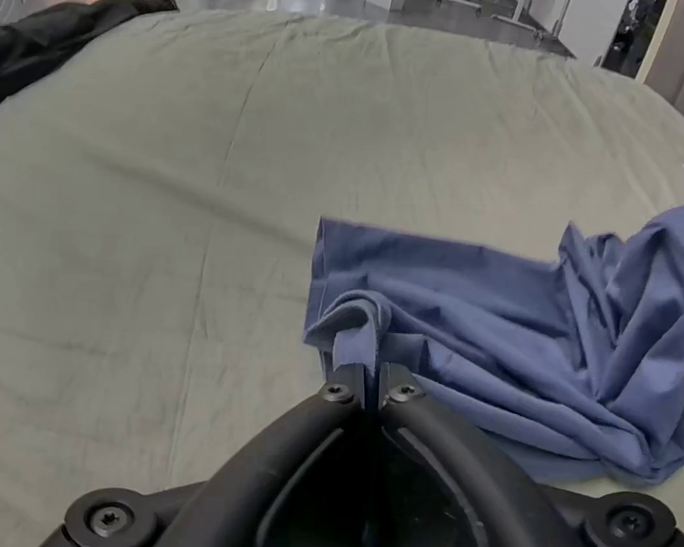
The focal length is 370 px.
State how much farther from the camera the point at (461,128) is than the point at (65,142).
4.0 inches.

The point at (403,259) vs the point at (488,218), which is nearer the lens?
The point at (403,259).

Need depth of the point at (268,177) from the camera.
14.1 inches.

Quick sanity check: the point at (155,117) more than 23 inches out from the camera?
No.

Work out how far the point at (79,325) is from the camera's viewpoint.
9.5 inches.

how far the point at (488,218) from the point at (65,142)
19.8 inches.

